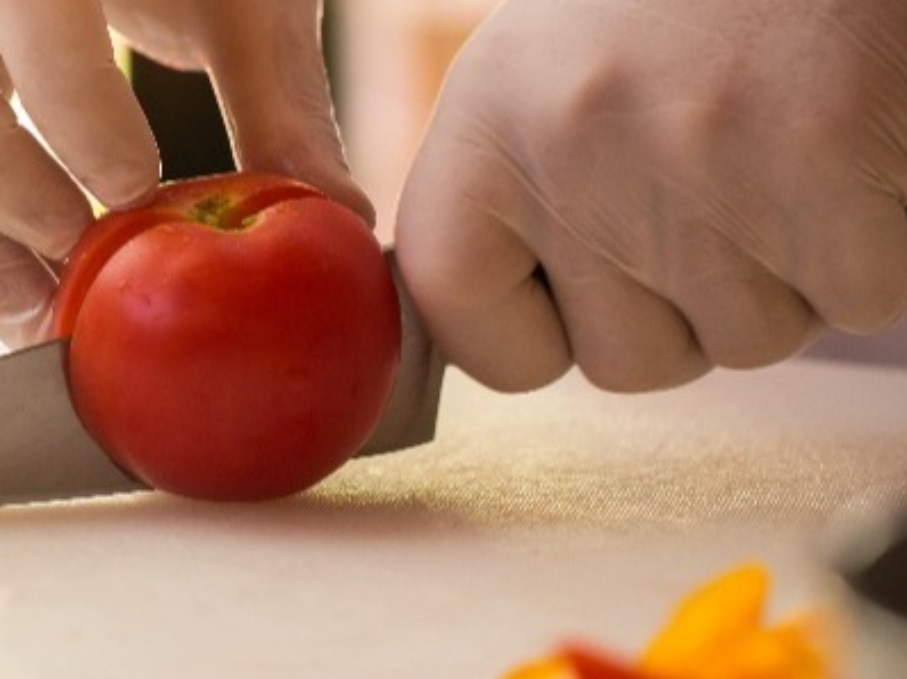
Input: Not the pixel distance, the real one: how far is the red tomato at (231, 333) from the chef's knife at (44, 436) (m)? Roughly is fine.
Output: Approx. 0.05 meters.
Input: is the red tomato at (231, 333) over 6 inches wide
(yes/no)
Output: No.
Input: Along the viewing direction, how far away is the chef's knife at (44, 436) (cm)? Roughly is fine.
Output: Approx. 86 centimeters.
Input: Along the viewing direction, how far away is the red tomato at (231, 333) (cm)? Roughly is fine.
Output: Approx. 84 centimeters.
